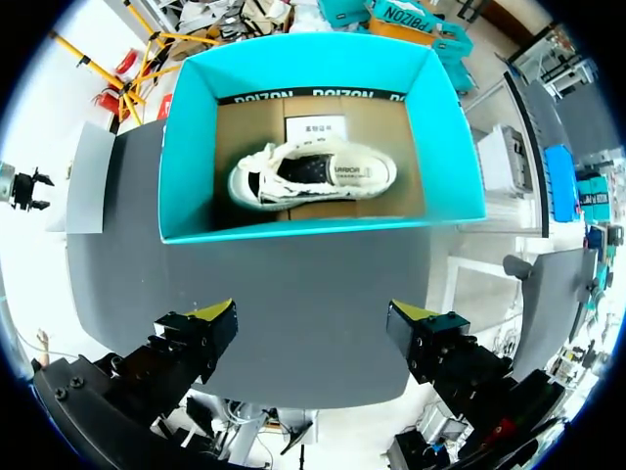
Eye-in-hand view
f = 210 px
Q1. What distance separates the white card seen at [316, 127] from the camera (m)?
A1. 0.343 m

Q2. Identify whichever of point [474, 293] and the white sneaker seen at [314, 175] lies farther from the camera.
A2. point [474, 293]

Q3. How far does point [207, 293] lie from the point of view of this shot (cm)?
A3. 34.7 cm

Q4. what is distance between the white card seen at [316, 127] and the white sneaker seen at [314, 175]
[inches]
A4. 5.5 in

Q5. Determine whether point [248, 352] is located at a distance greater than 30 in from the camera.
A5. nope

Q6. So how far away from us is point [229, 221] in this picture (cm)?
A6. 34.0 cm

